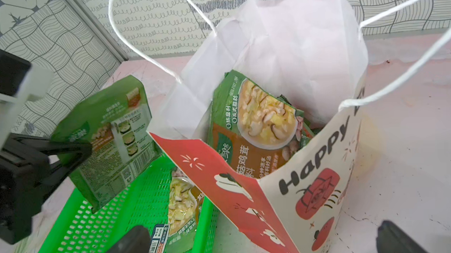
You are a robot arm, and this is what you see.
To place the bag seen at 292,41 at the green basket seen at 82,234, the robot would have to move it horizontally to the left in the image.
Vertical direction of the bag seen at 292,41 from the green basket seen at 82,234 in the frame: up
